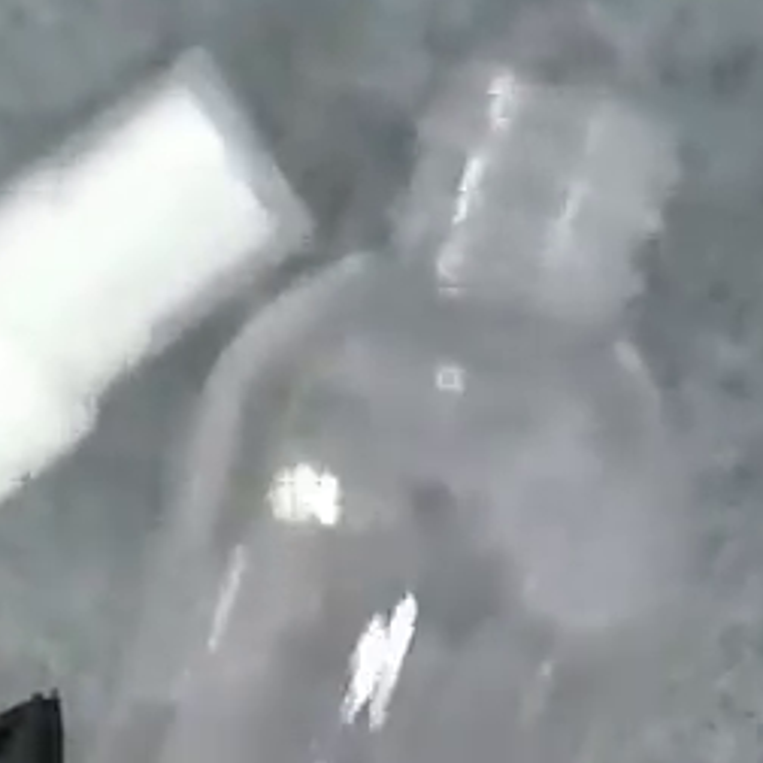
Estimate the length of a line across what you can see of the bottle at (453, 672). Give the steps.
Actual size ≈ 5.2 cm
Edge pixels: (154, 579), (625, 726)
Apparent size = √((625 - 154)² + (726 - 579)²) = 493 px
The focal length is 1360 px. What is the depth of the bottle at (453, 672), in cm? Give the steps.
Distance from the camera = focal length × actual size / apparent size = 1360 × 5.2 / 493 = 14.3 cm
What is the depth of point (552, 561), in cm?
13.6
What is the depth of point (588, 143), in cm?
12.0
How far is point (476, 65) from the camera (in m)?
0.118
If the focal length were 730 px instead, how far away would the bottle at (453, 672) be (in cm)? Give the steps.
Distance from the camera = focal length × actual size / apparent size = 730 × 5.2 / 493 = 7.7 cm
